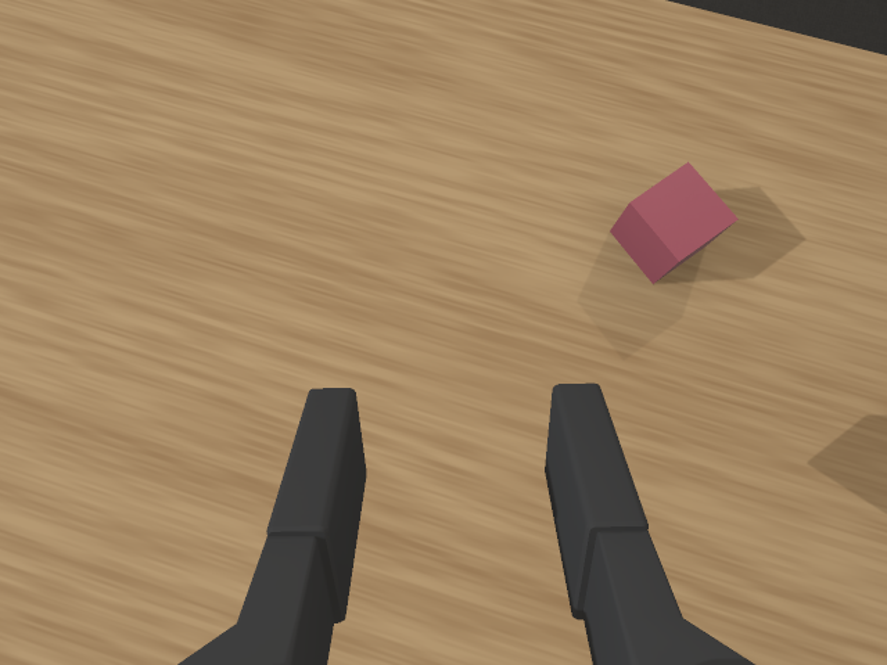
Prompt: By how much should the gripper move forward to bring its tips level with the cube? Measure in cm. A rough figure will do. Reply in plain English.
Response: In the gripper's forward direction, the gap from the tips to the cube measures 12 cm.

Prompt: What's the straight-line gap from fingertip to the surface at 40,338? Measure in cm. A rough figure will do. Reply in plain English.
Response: The straight-line distance between the gripper tips and the surface at 40,338 is 21 cm.

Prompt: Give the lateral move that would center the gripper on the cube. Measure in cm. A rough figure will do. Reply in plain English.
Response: The arm's lateral step to align the jaws with the cube is 8 cm right.

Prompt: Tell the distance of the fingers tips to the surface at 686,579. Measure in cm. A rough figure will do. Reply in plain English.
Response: The surface at 686,579 is located 16 cm from the end effector's fingertips.

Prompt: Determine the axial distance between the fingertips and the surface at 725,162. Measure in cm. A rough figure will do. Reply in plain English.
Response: Only counting the approach direction, the surface at 725,162 is forward of the fingertip plane by 17 cm.

